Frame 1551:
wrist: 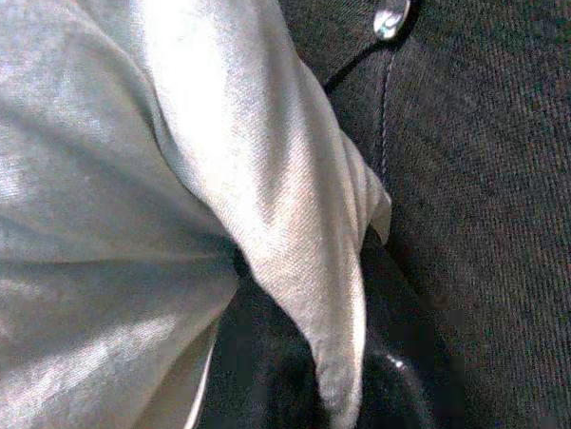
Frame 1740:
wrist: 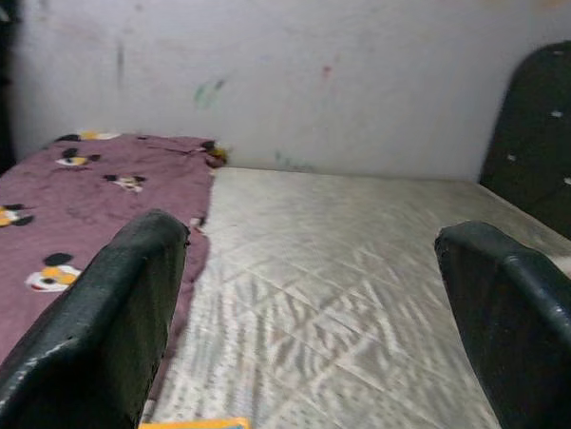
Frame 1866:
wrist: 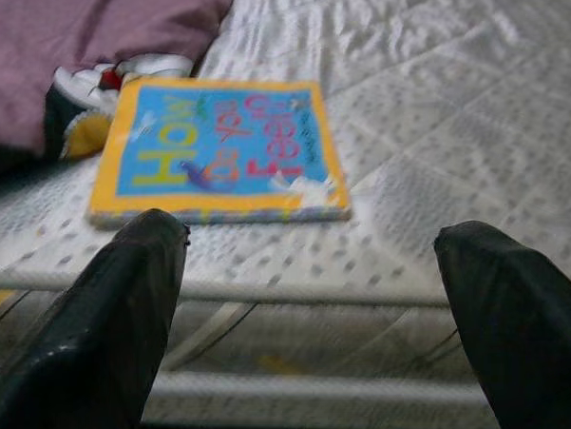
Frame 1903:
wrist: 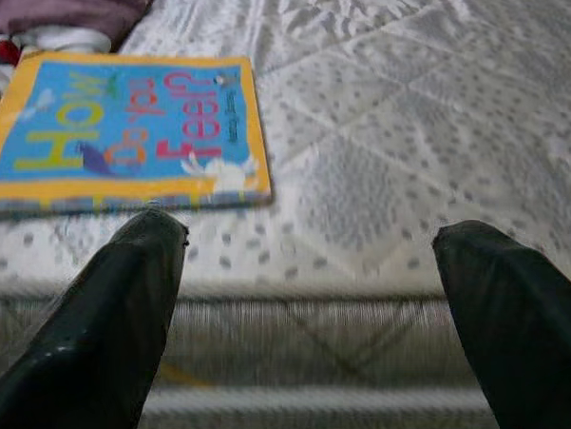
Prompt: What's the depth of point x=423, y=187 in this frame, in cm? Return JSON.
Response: {"estimate_cm": 27.0}

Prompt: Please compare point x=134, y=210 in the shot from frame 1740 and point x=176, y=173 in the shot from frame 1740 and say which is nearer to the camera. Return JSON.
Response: {"estimate": "point x=134, y=210 in the shot from frame 1740"}

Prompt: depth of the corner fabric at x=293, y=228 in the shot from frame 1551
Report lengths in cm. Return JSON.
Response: {"estimate_cm": 5.7}

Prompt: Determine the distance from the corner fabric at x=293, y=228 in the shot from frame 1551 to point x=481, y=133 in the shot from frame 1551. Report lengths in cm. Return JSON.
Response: {"estimate_cm": 5.3}

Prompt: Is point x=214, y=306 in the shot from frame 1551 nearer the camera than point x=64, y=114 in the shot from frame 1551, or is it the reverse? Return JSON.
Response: {"estimate": "point x=64, y=114 in the shot from frame 1551"}

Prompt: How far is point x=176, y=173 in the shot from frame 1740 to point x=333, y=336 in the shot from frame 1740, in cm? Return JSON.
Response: {"estimate_cm": 81.5}

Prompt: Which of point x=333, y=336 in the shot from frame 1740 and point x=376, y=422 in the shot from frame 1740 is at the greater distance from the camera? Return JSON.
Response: {"estimate": "point x=333, y=336 in the shot from frame 1740"}

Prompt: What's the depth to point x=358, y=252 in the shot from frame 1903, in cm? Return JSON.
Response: {"estimate_cm": 23.1}

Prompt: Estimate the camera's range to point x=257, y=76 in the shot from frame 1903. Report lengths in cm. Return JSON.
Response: {"estimate_cm": 35.9}

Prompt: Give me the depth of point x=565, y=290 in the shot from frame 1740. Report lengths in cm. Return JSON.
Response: {"estimate_cm": 6.6}

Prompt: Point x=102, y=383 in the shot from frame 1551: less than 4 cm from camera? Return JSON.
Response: {"estimate": false}

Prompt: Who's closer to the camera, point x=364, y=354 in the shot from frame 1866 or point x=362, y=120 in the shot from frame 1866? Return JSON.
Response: {"estimate": "point x=364, y=354 in the shot from frame 1866"}

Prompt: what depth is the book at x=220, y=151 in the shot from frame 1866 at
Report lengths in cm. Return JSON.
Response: {"estimate_cm": 31.9}

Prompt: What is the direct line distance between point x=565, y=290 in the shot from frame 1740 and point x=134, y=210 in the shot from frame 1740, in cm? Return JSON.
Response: {"estimate_cm": 106.0}

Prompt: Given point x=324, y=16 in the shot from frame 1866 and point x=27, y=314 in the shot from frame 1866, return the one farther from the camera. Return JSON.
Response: {"estimate": "point x=324, y=16 in the shot from frame 1866"}

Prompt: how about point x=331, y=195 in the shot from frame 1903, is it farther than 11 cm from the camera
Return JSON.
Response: {"estimate": true}

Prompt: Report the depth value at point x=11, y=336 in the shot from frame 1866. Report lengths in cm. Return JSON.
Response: {"estimate_cm": 24.8}

